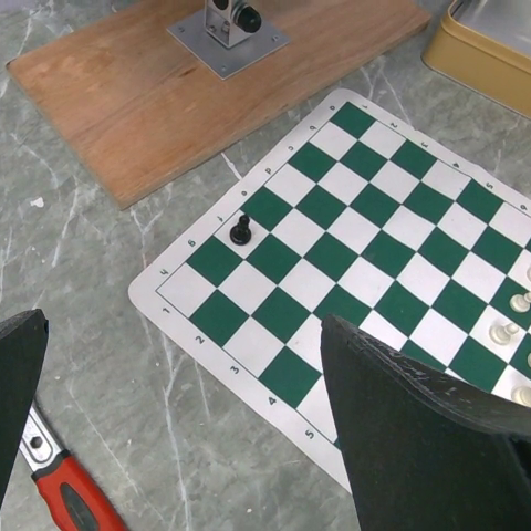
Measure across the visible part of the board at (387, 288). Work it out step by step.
Real span: about 29.1 cm
Edge pixels: (250, 171), (510, 393)
Span in pixels = sqrt((510 - 250)^2 + (393 - 171)^2) = 342 px
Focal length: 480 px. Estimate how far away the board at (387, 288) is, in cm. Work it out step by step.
Distance = focal length * real span / span in pixels = 480 * 29.1 / 342 = 40.8 cm
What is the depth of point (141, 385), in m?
0.373
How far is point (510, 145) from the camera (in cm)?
49.2
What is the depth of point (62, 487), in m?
0.329
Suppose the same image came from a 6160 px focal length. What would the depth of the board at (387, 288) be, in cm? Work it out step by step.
Distance = focal length * real span / span in pixels = 6160 * 29.1 / 342 = 524.1 cm
